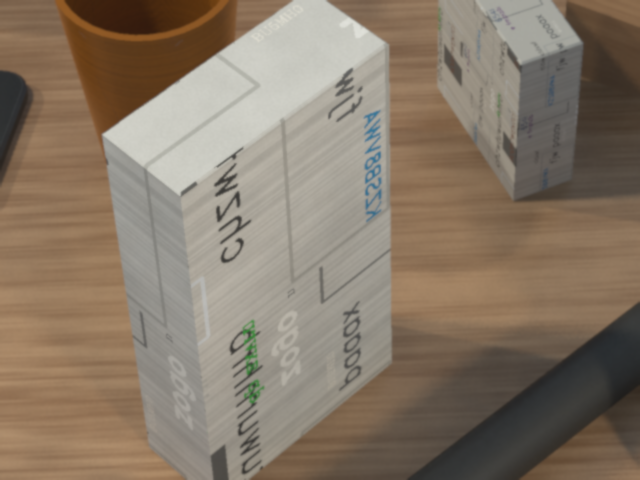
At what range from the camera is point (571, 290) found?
0.90 m

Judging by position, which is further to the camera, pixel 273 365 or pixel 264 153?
pixel 273 365

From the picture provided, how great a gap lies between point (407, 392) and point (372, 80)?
16.4cm

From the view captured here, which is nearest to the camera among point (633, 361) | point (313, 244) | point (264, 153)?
point (264, 153)

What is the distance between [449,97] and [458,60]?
30mm

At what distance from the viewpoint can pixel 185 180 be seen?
711 millimetres

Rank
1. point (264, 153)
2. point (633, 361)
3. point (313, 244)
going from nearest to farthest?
point (264, 153) → point (313, 244) → point (633, 361)

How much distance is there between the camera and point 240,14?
100.7 cm

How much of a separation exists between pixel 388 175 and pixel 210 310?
8.4cm

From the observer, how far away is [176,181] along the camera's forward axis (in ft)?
2.33

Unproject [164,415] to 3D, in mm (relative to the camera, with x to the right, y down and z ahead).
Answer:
(-56, 63, 828)

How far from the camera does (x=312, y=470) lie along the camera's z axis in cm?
85.1

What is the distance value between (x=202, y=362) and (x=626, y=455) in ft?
0.58

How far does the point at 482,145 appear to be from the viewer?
944mm

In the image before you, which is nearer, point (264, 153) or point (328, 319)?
point (264, 153)

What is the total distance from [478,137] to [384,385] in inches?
5.01

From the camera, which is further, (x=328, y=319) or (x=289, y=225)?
(x=328, y=319)

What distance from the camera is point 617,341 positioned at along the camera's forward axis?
33.61 inches

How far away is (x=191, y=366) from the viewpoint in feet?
2.56

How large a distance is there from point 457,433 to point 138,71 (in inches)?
7.17

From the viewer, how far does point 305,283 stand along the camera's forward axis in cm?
79.7

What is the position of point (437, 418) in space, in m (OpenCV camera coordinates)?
(0.044, 0.067, 0.865)

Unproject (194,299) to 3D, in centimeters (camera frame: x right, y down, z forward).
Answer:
(-4.1, 1.9, 74.8)
